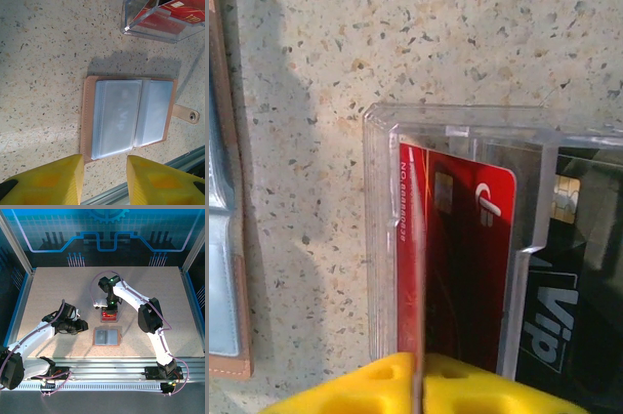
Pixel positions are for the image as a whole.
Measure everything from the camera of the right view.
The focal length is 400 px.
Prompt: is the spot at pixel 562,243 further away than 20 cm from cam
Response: no

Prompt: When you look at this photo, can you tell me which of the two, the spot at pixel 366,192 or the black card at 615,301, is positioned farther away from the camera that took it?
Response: the spot at pixel 366,192

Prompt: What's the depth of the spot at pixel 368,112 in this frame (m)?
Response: around 0.136 m

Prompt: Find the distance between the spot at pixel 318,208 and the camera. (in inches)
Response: around 6.0 in

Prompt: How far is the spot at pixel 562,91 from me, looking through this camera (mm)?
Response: around 129 mm

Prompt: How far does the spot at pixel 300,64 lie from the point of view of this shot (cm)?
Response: around 13.7 cm

